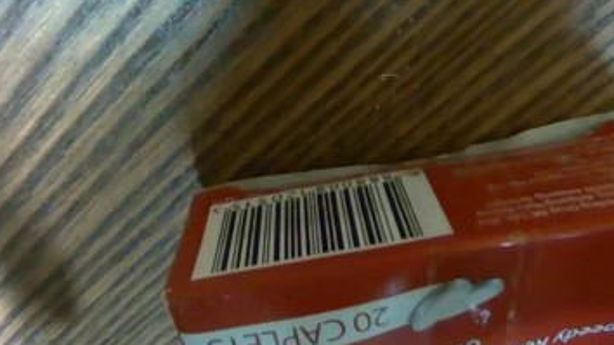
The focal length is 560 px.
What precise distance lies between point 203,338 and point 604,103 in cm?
6.9

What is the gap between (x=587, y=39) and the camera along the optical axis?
0.082 meters

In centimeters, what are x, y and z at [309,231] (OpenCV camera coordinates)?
(0.0, 0.7, 7.1)

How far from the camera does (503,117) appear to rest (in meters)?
0.087

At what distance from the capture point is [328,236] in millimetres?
69

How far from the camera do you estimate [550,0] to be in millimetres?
79

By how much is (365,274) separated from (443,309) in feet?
0.038

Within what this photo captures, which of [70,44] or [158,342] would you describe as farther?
[158,342]

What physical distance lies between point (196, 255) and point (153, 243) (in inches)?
1.26

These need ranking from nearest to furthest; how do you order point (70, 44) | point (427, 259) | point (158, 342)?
point (427, 259)
point (70, 44)
point (158, 342)

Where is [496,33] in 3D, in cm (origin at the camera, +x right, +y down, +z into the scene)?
(2.8, -2.0, 8.2)

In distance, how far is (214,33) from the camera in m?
0.083

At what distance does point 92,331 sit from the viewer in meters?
0.109

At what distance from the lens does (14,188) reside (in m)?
0.095

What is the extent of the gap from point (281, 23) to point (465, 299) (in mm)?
46

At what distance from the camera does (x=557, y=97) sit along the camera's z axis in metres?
0.086

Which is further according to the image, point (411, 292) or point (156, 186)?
point (156, 186)

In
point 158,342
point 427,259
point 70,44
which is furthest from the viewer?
point 158,342

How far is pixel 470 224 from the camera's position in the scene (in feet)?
0.216

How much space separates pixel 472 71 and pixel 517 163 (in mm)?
16

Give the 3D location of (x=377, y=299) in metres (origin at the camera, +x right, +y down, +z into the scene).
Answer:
(0.008, 0.015, 0.065)

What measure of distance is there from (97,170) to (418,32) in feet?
0.182
